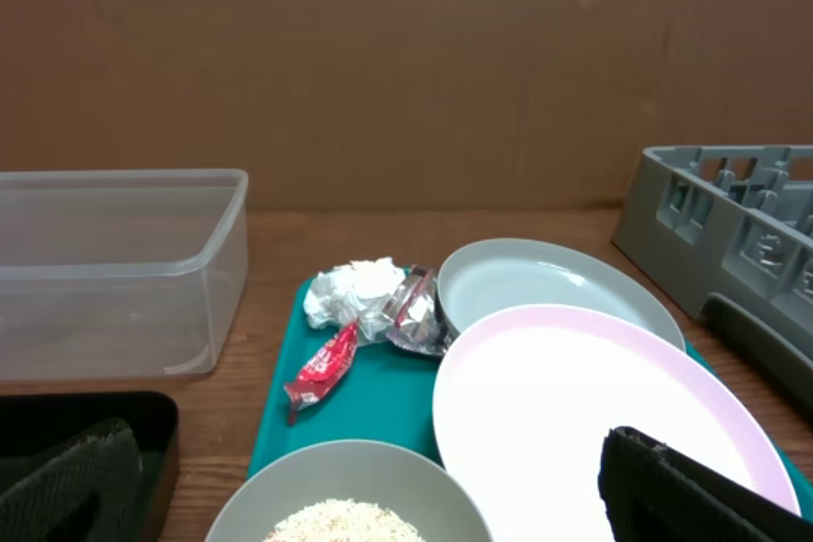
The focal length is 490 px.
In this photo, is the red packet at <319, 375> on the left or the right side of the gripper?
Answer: left
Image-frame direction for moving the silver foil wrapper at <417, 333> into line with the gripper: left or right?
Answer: left
